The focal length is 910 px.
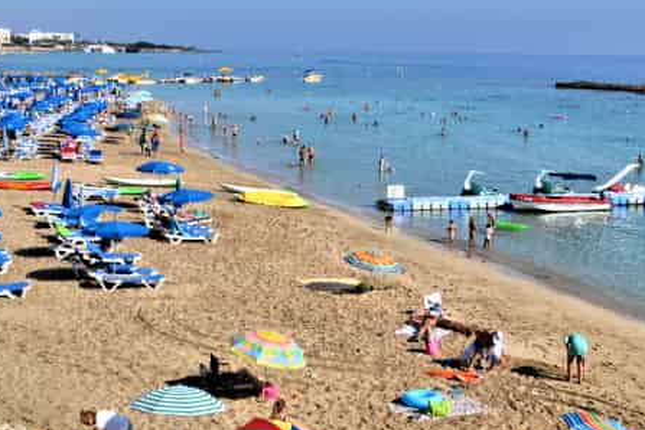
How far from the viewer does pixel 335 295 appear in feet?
67.5

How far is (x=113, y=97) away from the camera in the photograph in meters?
79.0

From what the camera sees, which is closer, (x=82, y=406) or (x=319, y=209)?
(x=82, y=406)

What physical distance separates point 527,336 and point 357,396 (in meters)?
5.37

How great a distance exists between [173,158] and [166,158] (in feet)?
1.94

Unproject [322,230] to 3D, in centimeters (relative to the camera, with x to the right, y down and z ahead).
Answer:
(5, 45, 2890)

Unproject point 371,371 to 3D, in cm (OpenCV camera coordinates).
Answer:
(84, 256, 1534)

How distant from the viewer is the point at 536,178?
4341cm

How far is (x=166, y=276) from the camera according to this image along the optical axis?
21.0 meters

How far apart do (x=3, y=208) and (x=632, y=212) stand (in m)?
23.2

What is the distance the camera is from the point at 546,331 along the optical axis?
739 inches

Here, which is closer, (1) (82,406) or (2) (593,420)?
(2) (593,420)

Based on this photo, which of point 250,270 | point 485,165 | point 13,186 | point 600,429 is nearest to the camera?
point 600,429

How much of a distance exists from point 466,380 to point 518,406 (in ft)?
3.80

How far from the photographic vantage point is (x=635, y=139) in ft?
209

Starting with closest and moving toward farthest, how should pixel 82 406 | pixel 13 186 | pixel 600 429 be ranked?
pixel 600 429
pixel 82 406
pixel 13 186

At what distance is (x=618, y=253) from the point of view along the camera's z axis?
28.2 meters

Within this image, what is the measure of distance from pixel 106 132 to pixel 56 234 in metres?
33.2

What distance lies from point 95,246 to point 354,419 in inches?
371

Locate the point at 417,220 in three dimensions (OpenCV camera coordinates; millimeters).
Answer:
(3507, 179, 33245)

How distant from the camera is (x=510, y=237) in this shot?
3050 cm

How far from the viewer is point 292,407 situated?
44.6 ft

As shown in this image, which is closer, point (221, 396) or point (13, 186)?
point (221, 396)
